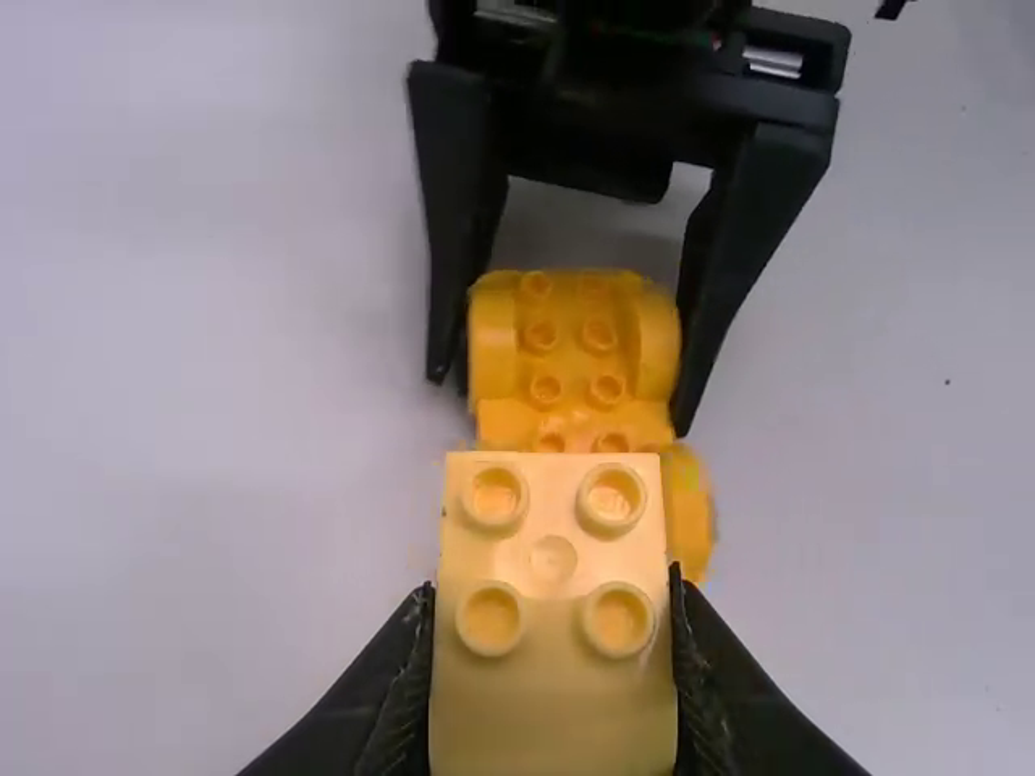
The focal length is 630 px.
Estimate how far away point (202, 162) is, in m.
0.21
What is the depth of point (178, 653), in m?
0.15
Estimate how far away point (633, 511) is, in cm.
9.1
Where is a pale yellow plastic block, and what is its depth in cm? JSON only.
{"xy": [552, 671], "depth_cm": 8.2}
